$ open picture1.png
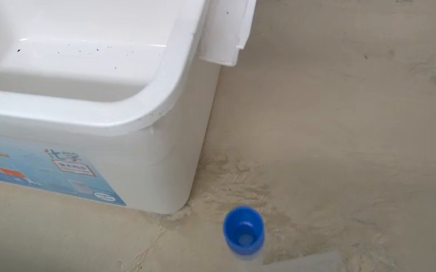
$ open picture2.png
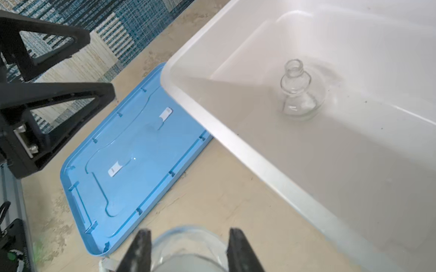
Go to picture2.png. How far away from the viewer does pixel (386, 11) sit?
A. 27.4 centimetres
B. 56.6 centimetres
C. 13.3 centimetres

A

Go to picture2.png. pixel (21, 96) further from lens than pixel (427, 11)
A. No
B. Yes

A

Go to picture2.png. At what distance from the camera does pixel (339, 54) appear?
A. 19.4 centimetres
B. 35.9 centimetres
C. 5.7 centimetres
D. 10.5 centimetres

B

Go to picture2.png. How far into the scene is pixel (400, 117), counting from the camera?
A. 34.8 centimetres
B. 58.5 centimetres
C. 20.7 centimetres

A

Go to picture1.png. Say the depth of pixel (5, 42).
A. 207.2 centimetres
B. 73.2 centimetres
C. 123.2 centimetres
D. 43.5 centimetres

D

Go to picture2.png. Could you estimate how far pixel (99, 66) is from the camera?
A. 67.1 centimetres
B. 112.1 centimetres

A

